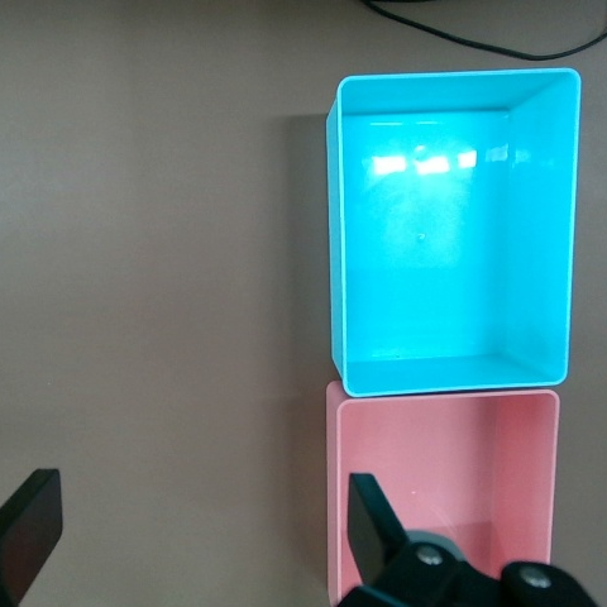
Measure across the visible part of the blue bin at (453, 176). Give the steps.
Actual size ~ 32.2 cm
Edges: (452, 73), (459, 389)
Size in the image = sqrt((459 - 452)**2 + (389 - 73)**2) = 316 px
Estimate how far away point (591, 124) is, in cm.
58.2
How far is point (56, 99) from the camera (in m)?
0.559
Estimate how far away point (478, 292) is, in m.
0.602
